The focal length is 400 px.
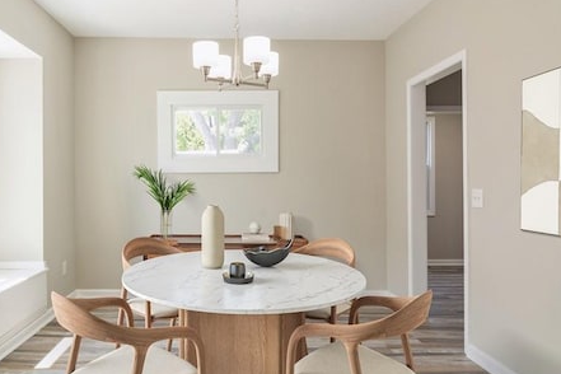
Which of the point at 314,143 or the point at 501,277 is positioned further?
the point at 314,143

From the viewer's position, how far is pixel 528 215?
238cm

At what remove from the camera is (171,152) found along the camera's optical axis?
12.9 feet

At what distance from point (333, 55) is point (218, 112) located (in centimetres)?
133

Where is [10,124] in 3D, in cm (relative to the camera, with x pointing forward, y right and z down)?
(307, -223, -52)

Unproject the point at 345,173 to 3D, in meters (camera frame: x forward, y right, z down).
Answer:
(4.22, 0.65, -0.14)

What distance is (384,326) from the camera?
138 centimetres

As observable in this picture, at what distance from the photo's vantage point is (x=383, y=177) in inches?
169

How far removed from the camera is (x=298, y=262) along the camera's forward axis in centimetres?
218

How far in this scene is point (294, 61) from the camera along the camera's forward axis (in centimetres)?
411

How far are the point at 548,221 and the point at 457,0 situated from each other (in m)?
1.70

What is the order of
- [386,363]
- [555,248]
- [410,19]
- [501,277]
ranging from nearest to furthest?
[386,363], [555,248], [501,277], [410,19]

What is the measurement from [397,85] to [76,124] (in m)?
3.20

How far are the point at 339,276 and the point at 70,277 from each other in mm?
3020

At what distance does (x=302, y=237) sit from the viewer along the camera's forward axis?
3863mm

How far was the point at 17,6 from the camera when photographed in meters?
2.69

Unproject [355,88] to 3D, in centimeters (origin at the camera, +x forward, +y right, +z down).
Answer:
(423, 76, -102)

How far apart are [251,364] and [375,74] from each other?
341 centimetres

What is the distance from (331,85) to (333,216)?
53.1 inches

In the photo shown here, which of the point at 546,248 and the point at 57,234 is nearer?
the point at 546,248

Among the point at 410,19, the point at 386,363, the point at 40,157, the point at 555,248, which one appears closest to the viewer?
the point at 386,363

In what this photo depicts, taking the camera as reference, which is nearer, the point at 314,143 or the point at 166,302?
the point at 166,302

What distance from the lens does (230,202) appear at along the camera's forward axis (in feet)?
13.3
